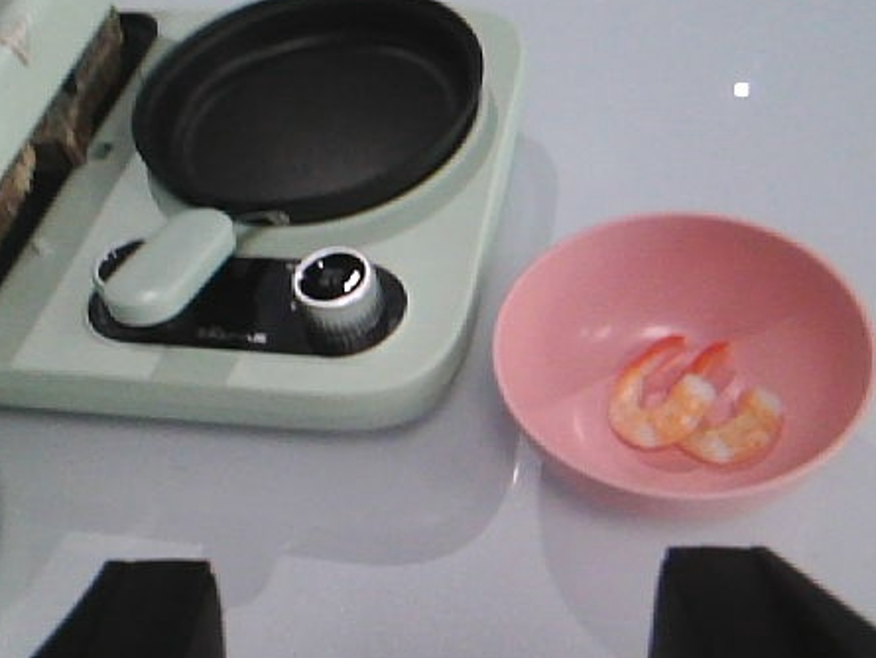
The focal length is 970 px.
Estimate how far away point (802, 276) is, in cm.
37.2
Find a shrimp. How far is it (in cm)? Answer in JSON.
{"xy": [723, 444], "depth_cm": 36.8}
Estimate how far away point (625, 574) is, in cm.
36.1
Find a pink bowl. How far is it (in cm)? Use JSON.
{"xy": [623, 284], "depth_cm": 39.6}
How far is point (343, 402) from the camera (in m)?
0.364
